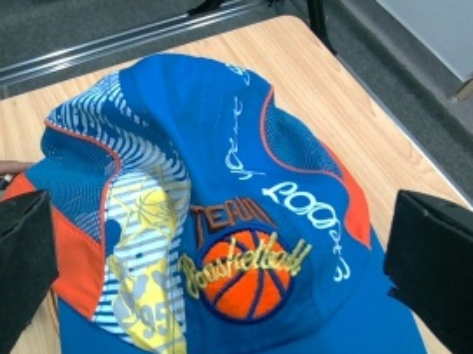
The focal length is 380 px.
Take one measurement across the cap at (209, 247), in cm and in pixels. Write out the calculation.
Actual span ≈ 14.6 cm
Edge pixels: (59, 297), (364, 198)
Span in the image = √((364 - 59)² + (297 - 198)²) = 321 px
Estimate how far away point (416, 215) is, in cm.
8.1
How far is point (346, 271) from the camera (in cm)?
15.0
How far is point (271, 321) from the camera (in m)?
0.13
